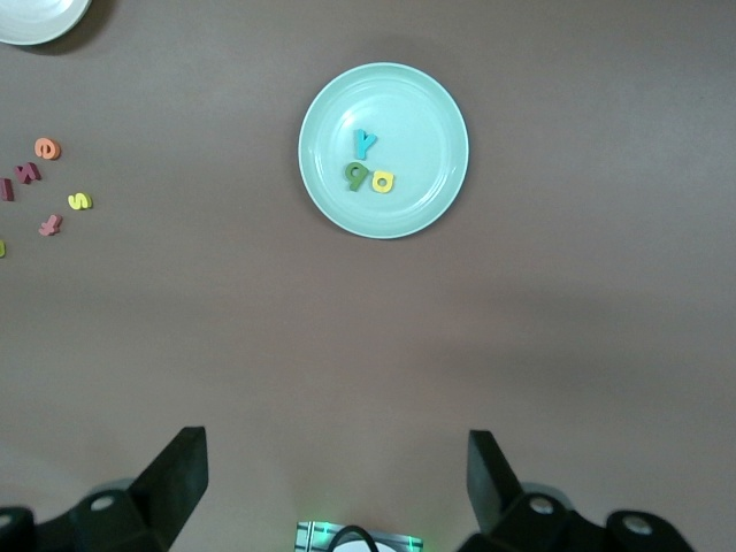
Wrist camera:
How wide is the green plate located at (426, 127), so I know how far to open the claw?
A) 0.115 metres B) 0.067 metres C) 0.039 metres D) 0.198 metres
D
